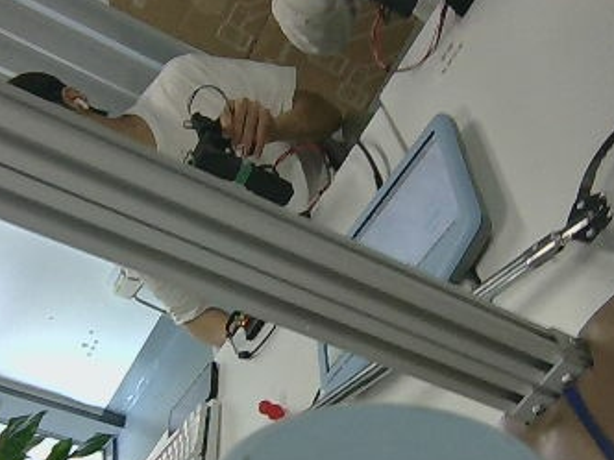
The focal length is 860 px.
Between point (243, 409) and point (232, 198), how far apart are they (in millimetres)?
810

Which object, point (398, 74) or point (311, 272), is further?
point (398, 74)

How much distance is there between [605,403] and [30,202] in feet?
1.245

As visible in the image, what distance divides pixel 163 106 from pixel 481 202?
0.805 meters

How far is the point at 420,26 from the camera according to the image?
4.198 ft

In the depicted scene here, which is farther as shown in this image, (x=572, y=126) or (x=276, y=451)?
(x=572, y=126)

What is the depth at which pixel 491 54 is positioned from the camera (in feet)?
3.338

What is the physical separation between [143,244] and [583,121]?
19.83 inches

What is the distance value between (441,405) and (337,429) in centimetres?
71.4

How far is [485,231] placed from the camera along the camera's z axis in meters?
0.862

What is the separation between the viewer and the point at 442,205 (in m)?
0.921

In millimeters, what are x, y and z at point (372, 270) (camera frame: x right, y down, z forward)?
(40, 25, 519)

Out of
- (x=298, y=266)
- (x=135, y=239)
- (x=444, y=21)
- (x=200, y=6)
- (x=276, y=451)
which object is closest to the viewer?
(x=276, y=451)

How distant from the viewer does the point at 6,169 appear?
44.3 cm

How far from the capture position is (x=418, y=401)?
2.858 feet

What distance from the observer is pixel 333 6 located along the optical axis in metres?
1.483

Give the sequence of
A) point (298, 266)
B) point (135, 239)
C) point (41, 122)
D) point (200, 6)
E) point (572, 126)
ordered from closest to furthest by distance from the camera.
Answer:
1. point (41, 122)
2. point (135, 239)
3. point (298, 266)
4. point (572, 126)
5. point (200, 6)

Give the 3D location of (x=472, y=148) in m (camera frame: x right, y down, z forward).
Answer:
(0.187, -0.092, 0.976)

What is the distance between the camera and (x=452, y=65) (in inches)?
42.95

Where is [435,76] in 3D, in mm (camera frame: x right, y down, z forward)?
(166, -197, 1120)

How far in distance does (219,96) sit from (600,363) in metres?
1.068

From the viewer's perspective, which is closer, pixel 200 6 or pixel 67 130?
pixel 67 130

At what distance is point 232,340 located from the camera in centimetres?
137.2
